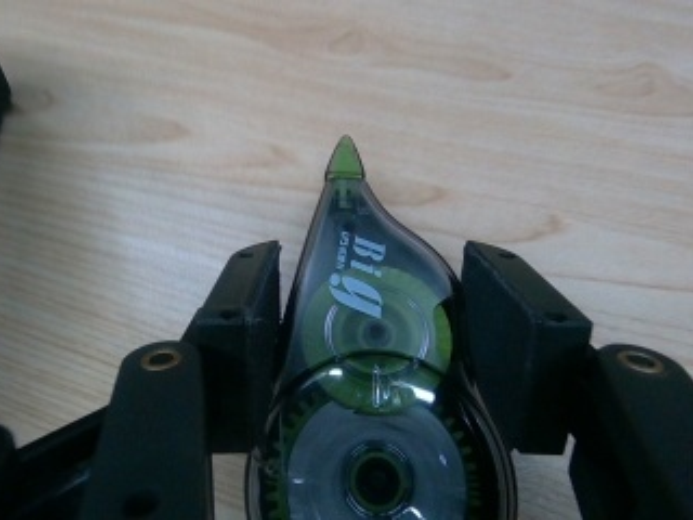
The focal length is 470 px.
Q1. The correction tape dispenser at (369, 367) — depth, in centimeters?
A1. The correction tape dispenser at (369, 367) sits about 7.7cm away.

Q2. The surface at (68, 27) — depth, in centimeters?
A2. The surface at (68, 27) sits about 17.6cm away.

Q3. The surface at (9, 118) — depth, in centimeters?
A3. The surface at (9, 118) sits about 15.2cm away.

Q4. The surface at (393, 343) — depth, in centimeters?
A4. The surface at (393, 343) sits about 8.0cm away.

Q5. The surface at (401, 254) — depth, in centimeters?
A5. The surface at (401, 254) sits about 8.8cm away.

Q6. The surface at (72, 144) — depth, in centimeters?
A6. The surface at (72, 144) sits about 14.7cm away.

